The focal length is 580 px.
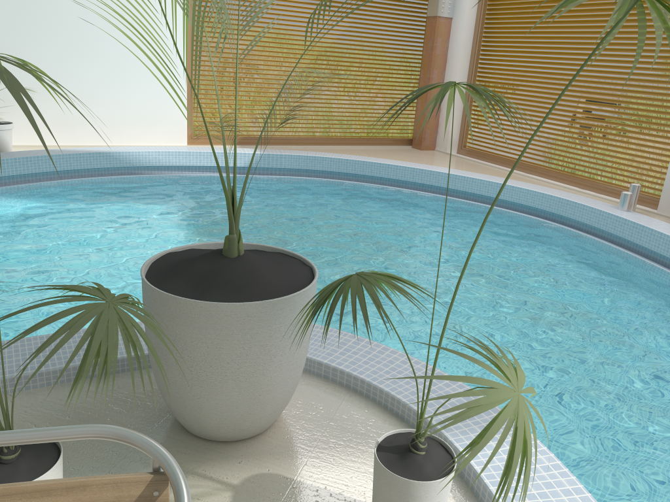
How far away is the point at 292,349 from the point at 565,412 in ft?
5.77

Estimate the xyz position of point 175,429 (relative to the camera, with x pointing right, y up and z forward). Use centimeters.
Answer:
(-63, -70, 229)

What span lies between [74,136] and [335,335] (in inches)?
252

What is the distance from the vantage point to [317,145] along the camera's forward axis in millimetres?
9773

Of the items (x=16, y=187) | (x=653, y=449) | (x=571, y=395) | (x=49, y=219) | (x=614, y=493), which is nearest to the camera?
(x=614, y=493)

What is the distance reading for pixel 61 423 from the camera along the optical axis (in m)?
2.27

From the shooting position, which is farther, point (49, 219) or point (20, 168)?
point (20, 168)

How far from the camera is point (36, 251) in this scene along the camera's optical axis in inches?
188

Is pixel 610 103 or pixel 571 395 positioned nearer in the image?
pixel 571 395

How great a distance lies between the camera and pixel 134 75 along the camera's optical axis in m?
8.02

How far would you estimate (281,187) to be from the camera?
7688 millimetres

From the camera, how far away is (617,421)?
9.95 ft

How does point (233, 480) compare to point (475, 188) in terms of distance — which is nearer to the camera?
point (233, 480)

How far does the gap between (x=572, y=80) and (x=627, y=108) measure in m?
7.03

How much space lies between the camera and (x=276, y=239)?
18.2 ft

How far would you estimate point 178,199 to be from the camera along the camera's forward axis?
22.0 feet

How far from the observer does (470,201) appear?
772 cm

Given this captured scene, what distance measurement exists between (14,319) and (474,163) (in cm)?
724

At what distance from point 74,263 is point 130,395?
2464 millimetres

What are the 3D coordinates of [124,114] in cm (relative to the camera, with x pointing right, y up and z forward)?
(-295, 192, 812)

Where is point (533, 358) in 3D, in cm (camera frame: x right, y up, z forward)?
(124, -67, 364)

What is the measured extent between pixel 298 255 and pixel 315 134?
13887 millimetres

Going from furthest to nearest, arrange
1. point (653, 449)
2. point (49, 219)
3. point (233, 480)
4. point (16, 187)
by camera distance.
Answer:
point (16, 187)
point (49, 219)
point (653, 449)
point (233, 480)
